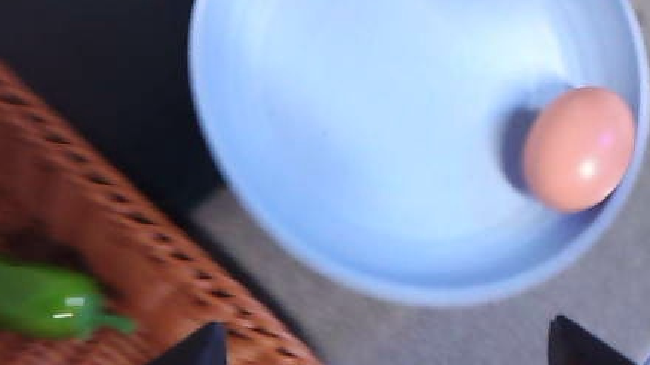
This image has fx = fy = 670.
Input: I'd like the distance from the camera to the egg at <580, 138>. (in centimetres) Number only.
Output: 28.3
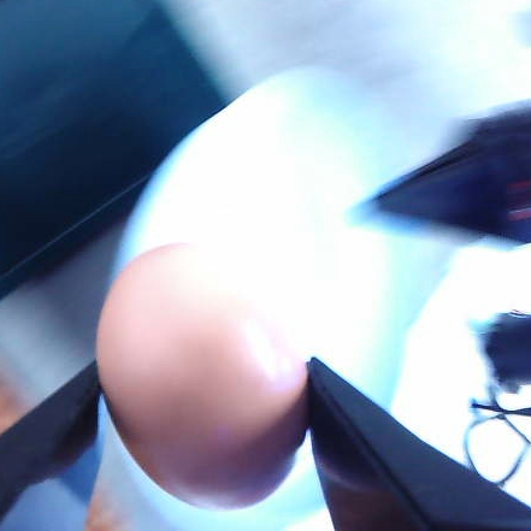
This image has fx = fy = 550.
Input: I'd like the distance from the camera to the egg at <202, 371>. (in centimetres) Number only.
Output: 10.4
